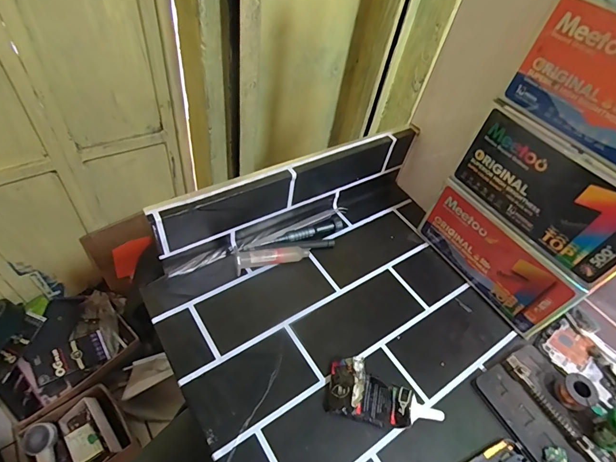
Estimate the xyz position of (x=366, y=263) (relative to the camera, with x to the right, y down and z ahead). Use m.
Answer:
(0.071, 0.041, 0.451)

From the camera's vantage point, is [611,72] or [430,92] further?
[430,92]

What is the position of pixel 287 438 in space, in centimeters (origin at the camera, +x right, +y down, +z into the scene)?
(-1.8, 18.2, 31.9)

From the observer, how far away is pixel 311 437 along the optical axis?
0.32m

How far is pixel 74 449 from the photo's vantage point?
81.0cm

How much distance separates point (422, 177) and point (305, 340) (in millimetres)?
290

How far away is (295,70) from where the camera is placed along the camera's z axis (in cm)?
82.8

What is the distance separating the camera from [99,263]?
101.6 centimetres

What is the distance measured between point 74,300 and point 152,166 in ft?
1.44

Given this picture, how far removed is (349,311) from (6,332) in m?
0.94

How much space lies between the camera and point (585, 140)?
1.016 ft

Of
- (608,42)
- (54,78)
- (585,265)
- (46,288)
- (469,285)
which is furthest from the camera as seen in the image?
(46,288)

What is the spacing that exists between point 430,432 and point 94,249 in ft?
3.15

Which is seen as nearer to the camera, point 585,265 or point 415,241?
point 585,265

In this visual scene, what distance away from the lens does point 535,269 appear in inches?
14.93

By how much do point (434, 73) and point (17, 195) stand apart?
881 mm

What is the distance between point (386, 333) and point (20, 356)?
3.123ft

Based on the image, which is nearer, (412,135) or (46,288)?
(412,135)

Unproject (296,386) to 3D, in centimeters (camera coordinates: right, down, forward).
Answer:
(-1.1, 14.8, 34.5)

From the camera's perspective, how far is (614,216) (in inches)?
12.06

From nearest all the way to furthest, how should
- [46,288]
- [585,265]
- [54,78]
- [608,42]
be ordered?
[608,42] < [585,265] < [54,78] < [46,288]

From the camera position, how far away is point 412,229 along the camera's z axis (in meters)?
0.50

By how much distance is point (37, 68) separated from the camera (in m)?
0.71
